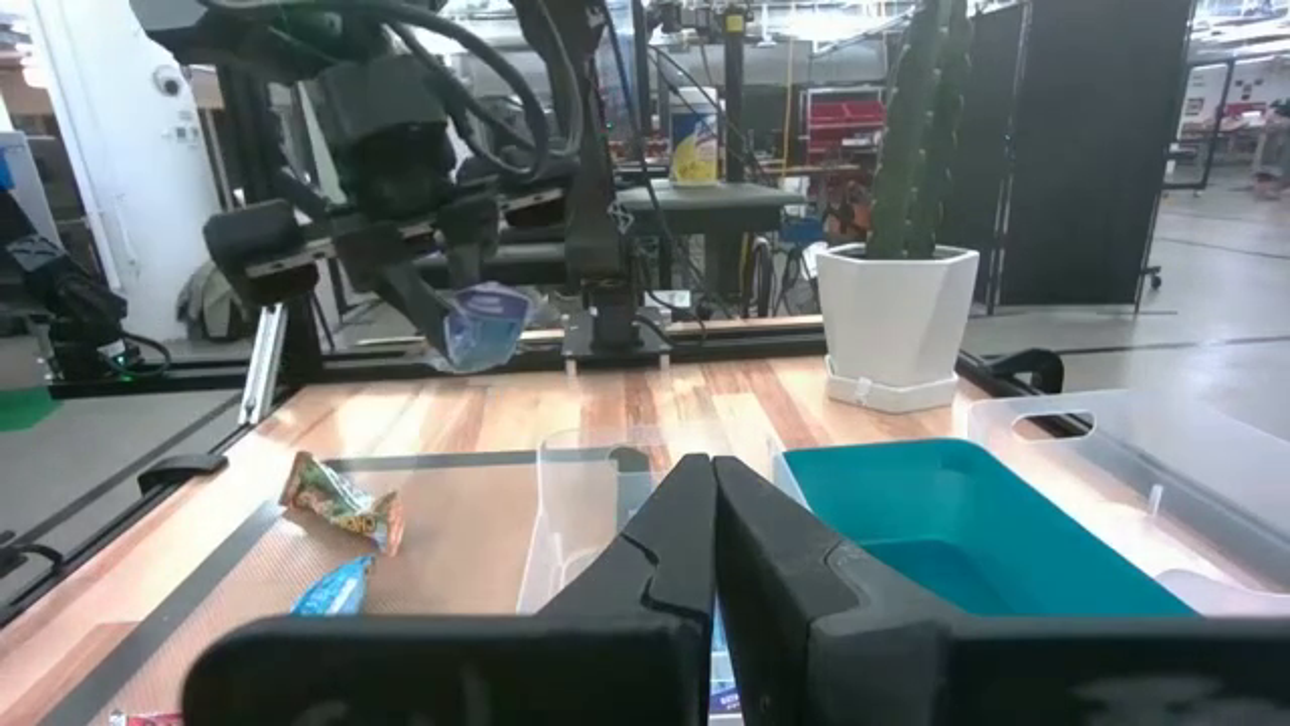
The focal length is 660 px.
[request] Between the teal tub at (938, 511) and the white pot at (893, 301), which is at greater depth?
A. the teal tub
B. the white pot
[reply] B
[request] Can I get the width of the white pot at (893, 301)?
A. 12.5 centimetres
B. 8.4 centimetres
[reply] A
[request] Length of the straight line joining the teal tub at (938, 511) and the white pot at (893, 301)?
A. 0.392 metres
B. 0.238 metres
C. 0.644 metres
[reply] B
